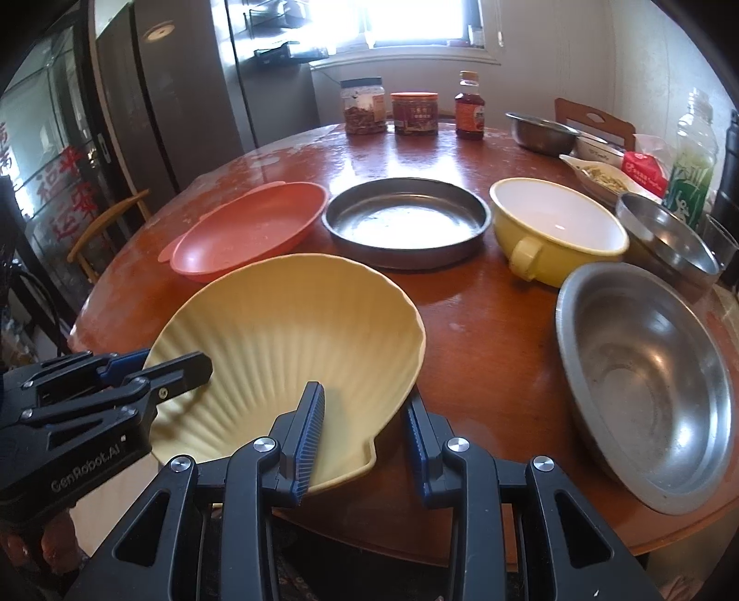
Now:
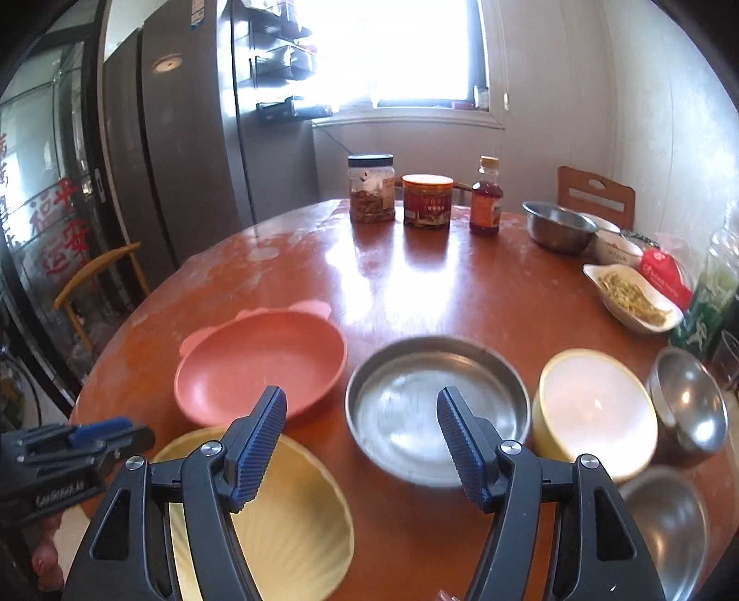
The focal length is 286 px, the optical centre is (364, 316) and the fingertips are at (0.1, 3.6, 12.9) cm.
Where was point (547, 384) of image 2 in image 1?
[501, 193]
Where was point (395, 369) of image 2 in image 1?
[370, 204]
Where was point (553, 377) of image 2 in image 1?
[508, 190]
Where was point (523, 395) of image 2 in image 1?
[483, 208]
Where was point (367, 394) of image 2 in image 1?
[345, 218]
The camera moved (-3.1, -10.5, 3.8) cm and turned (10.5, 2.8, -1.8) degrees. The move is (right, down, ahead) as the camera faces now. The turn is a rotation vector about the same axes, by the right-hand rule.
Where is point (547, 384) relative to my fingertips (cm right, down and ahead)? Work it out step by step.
In image 1: (501, 193)
Lens distortion: too large to triangulate
Depth by eye ≈ 16.9 cm
Right of the camera ≈ 13.0 cm
Down from the camera ≈ 4.8 cm
Offset = (right, down, depth) - fingertips = (13.0, 4.8, 16.9) - (0.1, 3.6, 12.9) = (12.9, 1.2, 4.0) cm
Between the fingers? no
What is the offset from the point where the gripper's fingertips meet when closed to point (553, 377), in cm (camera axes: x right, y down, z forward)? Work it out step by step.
In image 1: (508, 190)
Lens distortion: too large to triangulate
Depth by eye ≈ 17.5 cm
Right of the camera ≈ 14.0 cm
Down from the camera ≈ 4.5 cm
Offset = (right, down, depth) - fingertips = (14.0, 4.5, 17.5) - (0.1, 3.6, 12.9) = (13.9, 0.9, 4.6) cm
Between the fingers? no
